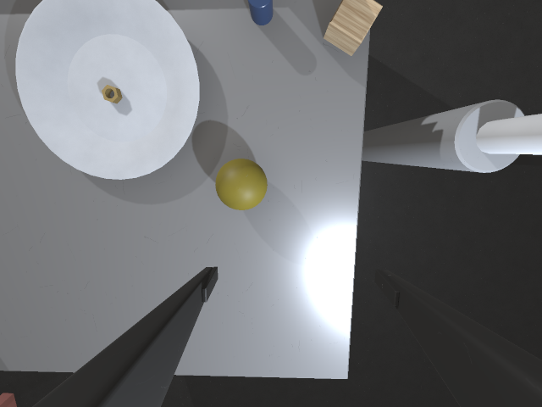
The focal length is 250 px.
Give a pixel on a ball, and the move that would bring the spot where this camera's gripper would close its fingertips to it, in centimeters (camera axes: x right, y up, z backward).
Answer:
(240, 184), offset (-4.7, 5.7, -17.0)

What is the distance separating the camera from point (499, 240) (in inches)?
52.36

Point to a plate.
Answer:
(96,58)

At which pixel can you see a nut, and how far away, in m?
(107,92), 0.334 m

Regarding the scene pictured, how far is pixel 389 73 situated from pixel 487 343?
139.5 centimetres

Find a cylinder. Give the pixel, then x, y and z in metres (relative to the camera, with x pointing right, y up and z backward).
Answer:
(261, 11), at (-0.011, 0.218, -0.288)

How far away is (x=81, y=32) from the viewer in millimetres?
323

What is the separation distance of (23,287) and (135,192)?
252 millimetres

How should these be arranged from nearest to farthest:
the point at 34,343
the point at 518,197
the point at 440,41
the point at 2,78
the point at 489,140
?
the point at 489,140
the point at 2,78
the point at 34,343
the point at 440,41
the point at 518,197

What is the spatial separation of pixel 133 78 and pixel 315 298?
404 millimetres

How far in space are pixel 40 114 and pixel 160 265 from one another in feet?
0.84

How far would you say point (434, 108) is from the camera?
1.21 meters

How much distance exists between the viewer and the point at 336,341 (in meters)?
0.41

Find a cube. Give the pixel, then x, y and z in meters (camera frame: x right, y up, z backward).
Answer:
(351, 24), at (0.089, 0.198, -0.280)

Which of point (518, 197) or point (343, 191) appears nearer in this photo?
point (343, 191)

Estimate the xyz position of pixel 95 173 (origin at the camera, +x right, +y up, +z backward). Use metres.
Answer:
(-0.237, 0.041, -0.342)

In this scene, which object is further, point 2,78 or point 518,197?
point 518,197

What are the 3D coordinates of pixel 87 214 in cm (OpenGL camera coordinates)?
(-27.4, -1.7, -37.8)

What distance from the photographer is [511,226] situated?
4.310ft

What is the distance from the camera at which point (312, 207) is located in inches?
14.35

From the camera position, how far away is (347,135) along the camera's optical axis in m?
0.34

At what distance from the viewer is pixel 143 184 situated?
366mm
